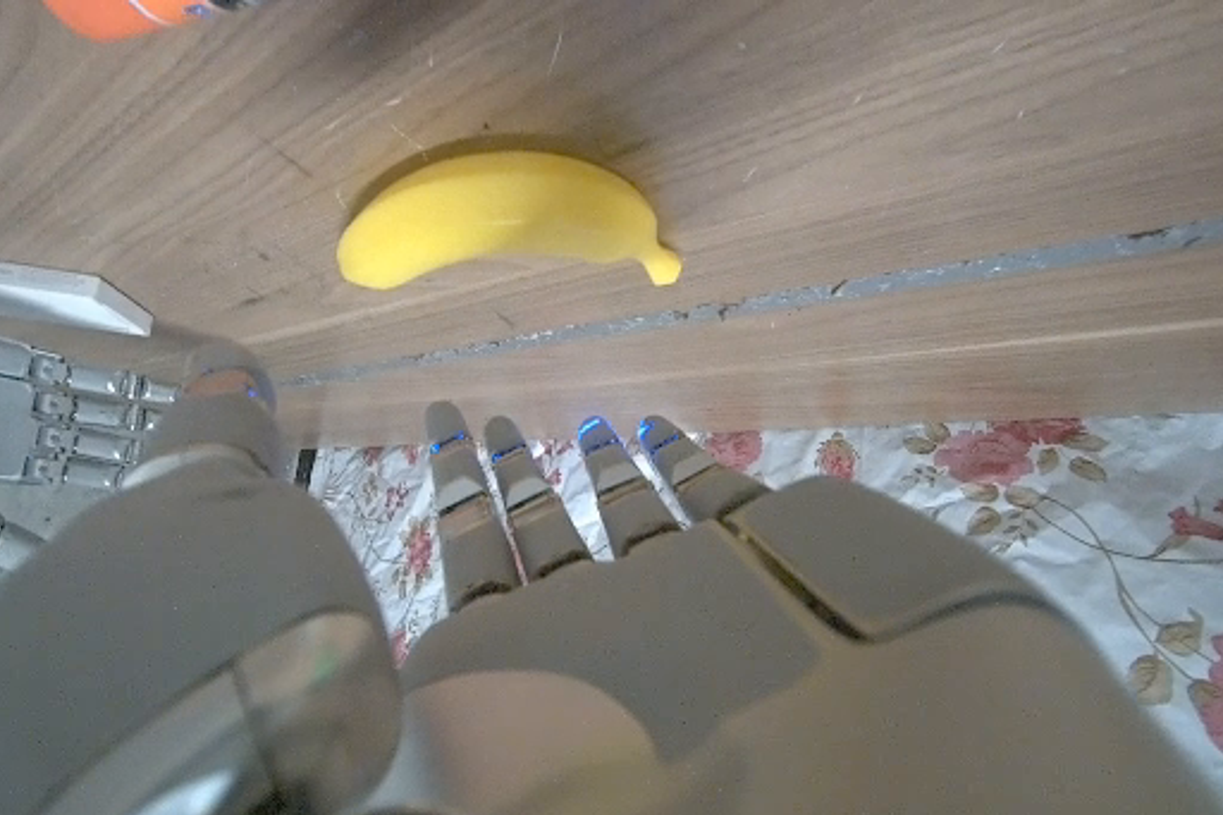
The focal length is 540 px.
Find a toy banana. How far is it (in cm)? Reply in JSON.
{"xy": [486, 204], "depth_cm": 19.6}
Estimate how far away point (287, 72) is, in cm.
18.3
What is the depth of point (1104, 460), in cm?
39.4
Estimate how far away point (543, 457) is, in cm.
67.1
